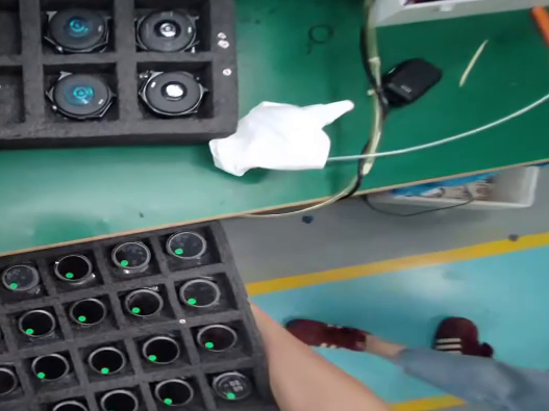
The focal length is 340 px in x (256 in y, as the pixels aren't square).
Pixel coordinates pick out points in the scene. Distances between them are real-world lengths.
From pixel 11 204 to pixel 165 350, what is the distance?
0.954 ft

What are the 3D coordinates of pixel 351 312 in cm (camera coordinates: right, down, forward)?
(23.6, 47.6, 141.6)

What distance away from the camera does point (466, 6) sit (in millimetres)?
431

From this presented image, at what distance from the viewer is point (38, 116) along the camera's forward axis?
224mm

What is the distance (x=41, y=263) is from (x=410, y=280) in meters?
1.330

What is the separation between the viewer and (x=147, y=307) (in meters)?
0.377

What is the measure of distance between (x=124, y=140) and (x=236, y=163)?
0.335ft

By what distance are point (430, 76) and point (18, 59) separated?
35.1cm

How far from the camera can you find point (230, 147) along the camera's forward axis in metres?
0.327

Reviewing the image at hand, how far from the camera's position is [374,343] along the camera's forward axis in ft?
4.060

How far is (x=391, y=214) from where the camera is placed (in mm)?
1399

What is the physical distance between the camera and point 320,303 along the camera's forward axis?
139.3 centimetres

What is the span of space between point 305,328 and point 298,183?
1.033m

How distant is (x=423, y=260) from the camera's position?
4.768ft

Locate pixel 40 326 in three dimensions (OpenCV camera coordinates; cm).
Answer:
(-23.2, 18.1, 31.1)

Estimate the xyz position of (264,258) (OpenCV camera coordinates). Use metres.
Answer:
(-0.017, 0.231, 1.293)

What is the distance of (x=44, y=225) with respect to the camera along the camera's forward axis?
25.5 centimetres
